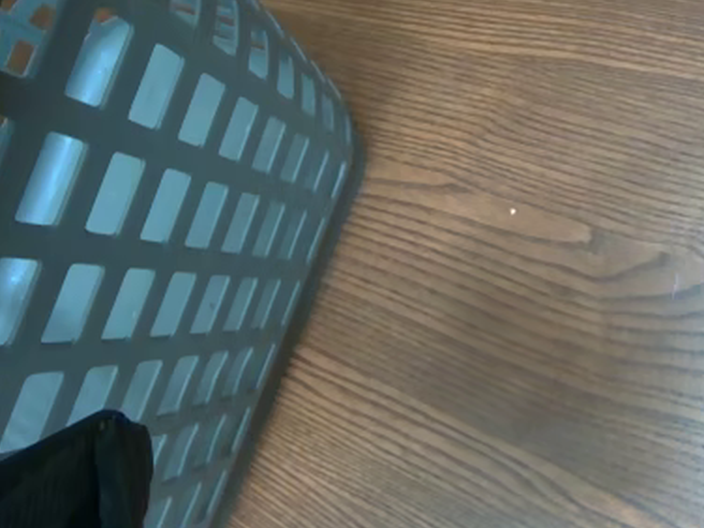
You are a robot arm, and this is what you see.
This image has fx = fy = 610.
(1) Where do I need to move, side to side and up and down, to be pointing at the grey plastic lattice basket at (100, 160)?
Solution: left: 9.8 cm / up: 1.3 cm
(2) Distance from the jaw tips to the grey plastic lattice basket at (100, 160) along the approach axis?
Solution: 10.0 cm
